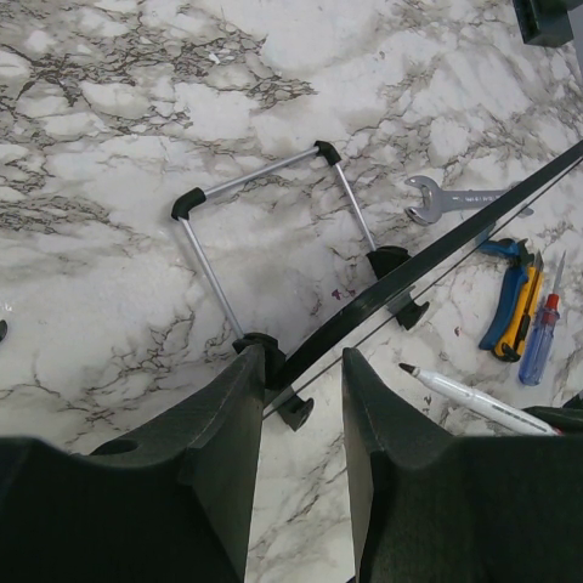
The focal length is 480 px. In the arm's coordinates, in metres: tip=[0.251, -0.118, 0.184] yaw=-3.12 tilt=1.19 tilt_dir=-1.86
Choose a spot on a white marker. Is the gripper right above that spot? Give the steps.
White marker: at (488, 407)
Going straight down, the gripper lands at: (141, 376)
Gap right in the picture ≈ 0.099 m
Gap up in the picture ≈ -0.017 m
Picture right, in the arm's axes = (cos(yaw), sin(yaw)) = (cos(-3.12), sin(-3.12)) = (-1.000, -0.022)
Picture up, in the arm's axes = (-sin(yaw), cos(yaw)) = (0.022, -1.000)
Move = gap right × picture right + gap up × picture up = 0.099 × (-1.000, -0.022) + (-0.017) × (0.022, -1.000) = (-0.099, 0.015) m
Target = tip + move = (0.251, -0.118) + (-0.099, 0.015) = (0.152, -0.103) m
Distance to move = √((-0.099)² + 0.015²) = 0.100 m
Lined up (within 0.02 m)? 0.100 ≥ 0.02, so no
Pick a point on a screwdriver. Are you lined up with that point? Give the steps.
Screwdriver: at (537, 349)
Going straight down, the gripper lands at: (141, 376)
Gap right in the picture ≈ 0.418 m
Gap up in the picture ≈ 0.039 m
Picture right, in the arm's axes = (cos(yaw), sin(yaw)) = (cos(-3.12), sin(-3.12)) = (-1.000, -0.022)
Picture up, in the arm's axes = (-sin(yaw), cos(yaw)) = (0.022, -1.000)
Move = gap right × picture right + gap up × picture up = 0.418 × (-1.000, -0.022) + 0.039 × (0.022, -1.000) = (-0.417, -0.048) m
Target = tip + move = (0.251, -0.118) + (-0.417, -0.048) = (-0.166, -0.166) m
Distance to move = √((-0.417)² + (-0.048)²) = 0.420 m
Lined up (within 0.02 m)? 0.420 ≥ 0.02, so no
